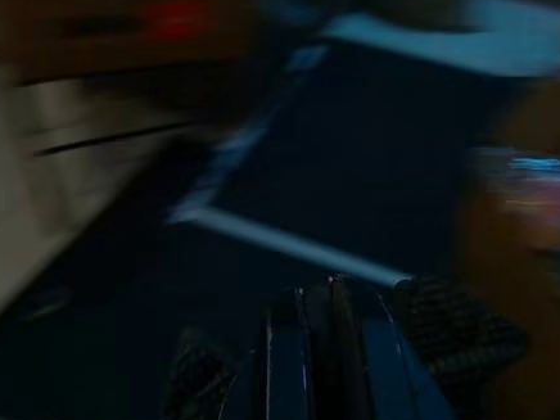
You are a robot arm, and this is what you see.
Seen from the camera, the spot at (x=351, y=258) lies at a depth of 116 centimetres.
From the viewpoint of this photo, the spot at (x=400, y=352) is 8 centimetres away.
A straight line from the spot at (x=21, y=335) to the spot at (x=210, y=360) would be 97 centimetres long.
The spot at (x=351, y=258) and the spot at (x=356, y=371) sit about 110 centimetres from each other.
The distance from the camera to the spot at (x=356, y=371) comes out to 7 centimetres.
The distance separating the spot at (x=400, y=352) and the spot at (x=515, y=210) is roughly 86 centimetres.
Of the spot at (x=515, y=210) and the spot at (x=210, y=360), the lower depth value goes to the spot at (x=210, y=360).
